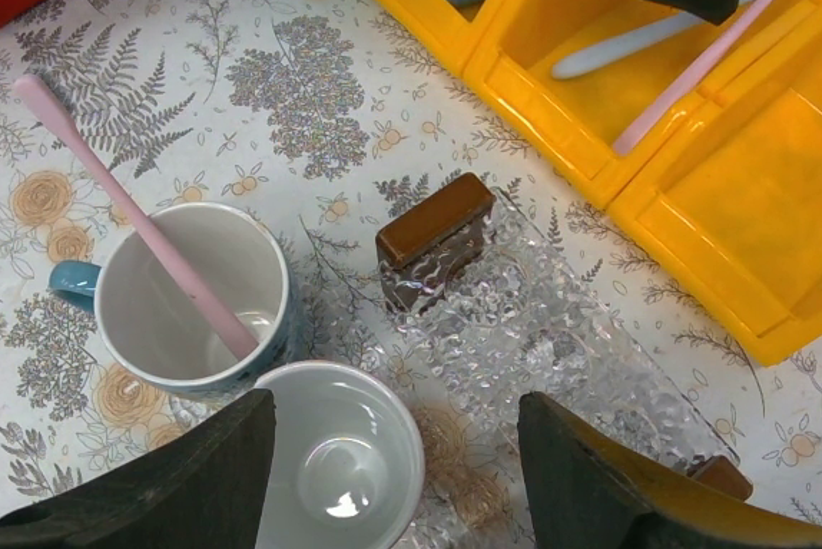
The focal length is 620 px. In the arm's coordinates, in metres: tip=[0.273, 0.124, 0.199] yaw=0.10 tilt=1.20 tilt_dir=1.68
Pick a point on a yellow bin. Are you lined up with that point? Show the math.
Yellow bin: at (804, 175)
Where the gripper would land, going straight down: (406, 453)
Gap right in the image: about 0.246 m
Gap up in the image: about 0.180 m
Image right, in the arm's axes = (cos(yaw), sin(yaw)) = (cos(0.10), sin(0.10)) = (0.995, 0.100)
Image up, in the arm's axes = (-sin(yaw), cos(yaw)) = (-0.100, 0.995)
Move = gap right * image right + gap up * image up = 0.246 * (0.995, 0.100) + 0.180 * (-0.100, 0.995) = (0.227, 0.204) m
New position = tip + move = (0.273, 0.124) + (0.227, 0.204) = (0.500, 0.328) m
Distance to move = sqrt(0.227^2 + 0.204^2) = 0.305 m
Lined up (within 0.02 m)? 0.305 >= 0.02, so no
